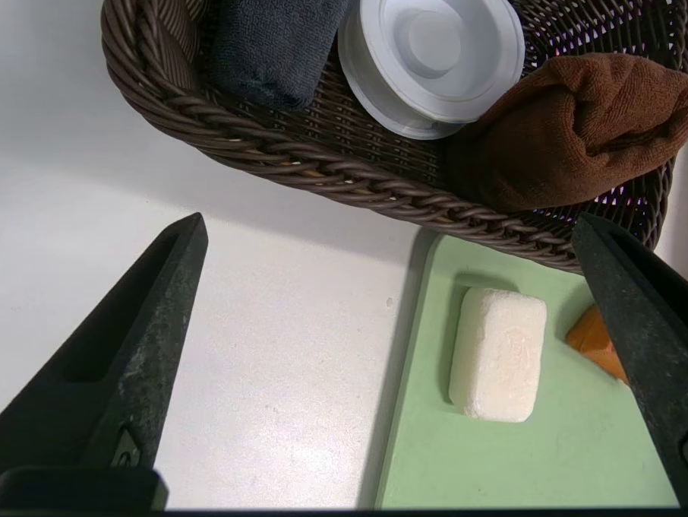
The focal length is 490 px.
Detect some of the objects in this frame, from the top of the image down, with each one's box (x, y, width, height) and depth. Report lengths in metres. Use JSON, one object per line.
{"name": "green cutting board", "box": [377, 237, 300, 272], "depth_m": 0.387}
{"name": "white soap bar", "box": [449, 289, 97, 134], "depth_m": 0.315}
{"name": "orange block", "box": [567, 306, 63, 79], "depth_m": 0.363}

